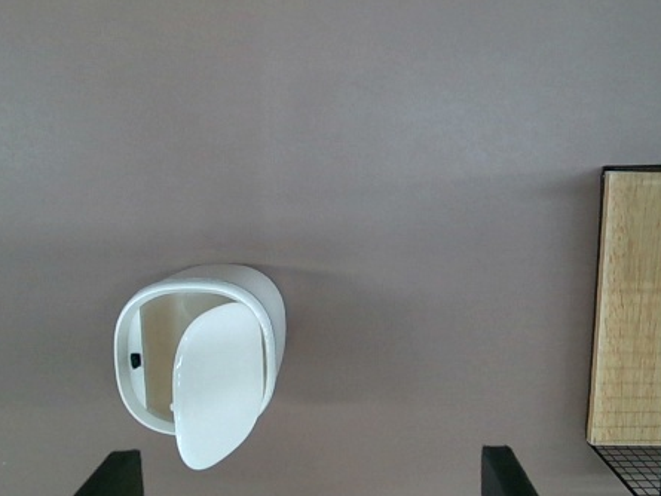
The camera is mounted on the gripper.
Where in the image do you see the trash can, and how far from the camera (in centimetres)? Not visible? Then just say 'None'.
Answer:
(260, 318), 47.3 centimeters
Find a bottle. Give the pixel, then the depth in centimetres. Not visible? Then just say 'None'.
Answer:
None
